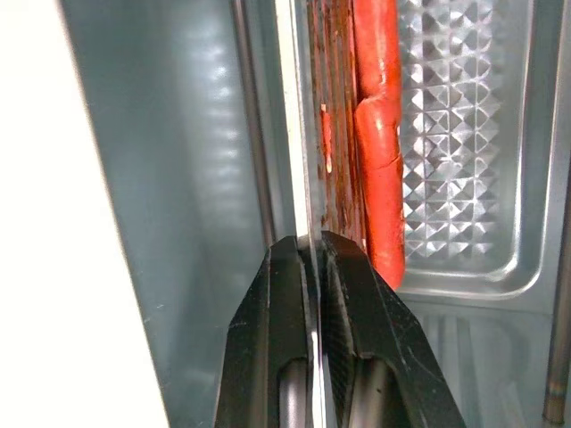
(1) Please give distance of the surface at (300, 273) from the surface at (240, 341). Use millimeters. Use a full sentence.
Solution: A string stretched from the surface at (300, 273) to the surface at (240, 341) would measure 19 millimeters.
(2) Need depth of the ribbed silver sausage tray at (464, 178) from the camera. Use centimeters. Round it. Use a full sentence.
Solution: In camera coordinates, the ribbed silver sausage tray at (464, 178) has a depth of 24 centimeters.
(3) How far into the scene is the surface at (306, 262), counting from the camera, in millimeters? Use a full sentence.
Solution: Seen from the camera, the surface at (306, 262) lies at a depth of 82 millimeters.
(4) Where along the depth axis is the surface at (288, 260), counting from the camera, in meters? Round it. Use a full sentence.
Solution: The camera sees the surface at (288, 260) at a depth of 0.08 meters.
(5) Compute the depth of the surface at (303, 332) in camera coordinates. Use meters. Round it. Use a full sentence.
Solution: The z-distance from the camera to the surface at (303, 332) is 0.06 meters.
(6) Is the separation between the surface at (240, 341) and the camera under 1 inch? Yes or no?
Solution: No
